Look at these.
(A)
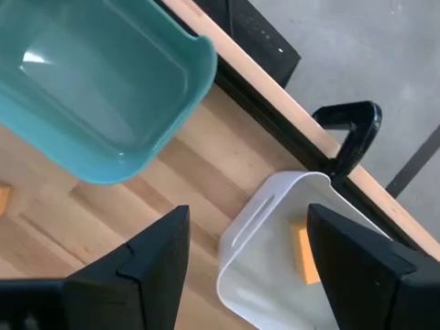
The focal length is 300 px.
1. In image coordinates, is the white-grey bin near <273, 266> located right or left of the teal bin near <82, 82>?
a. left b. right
b.
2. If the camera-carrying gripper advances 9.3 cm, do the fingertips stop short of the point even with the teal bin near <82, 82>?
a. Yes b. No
a.
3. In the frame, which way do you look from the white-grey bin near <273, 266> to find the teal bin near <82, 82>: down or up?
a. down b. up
b.
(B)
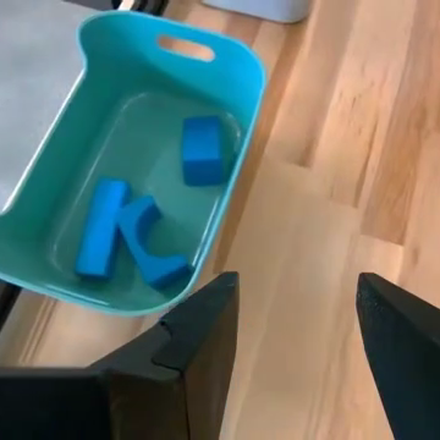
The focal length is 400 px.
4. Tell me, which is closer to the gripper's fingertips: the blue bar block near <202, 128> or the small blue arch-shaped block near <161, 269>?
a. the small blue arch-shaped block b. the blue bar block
a.
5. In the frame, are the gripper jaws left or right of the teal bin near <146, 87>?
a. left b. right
b.
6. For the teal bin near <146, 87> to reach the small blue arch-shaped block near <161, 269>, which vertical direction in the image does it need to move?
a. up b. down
b.
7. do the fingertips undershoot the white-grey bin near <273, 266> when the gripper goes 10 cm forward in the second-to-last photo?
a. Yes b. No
a.
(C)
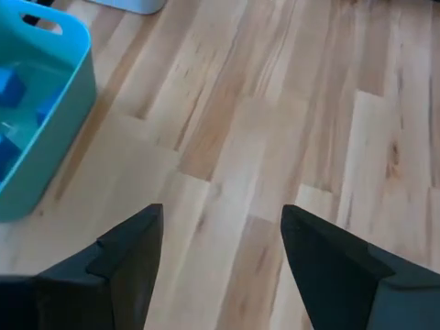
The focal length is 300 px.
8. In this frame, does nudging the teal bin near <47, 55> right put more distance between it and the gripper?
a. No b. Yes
a.
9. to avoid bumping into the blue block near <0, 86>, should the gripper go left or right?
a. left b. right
b.
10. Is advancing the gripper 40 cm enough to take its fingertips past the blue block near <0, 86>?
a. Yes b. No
a.
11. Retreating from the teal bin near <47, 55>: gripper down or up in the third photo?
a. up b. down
b.
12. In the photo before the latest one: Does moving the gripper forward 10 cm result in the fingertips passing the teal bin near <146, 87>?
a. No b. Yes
a.
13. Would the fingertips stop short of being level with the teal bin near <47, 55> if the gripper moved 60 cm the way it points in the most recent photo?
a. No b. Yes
a.
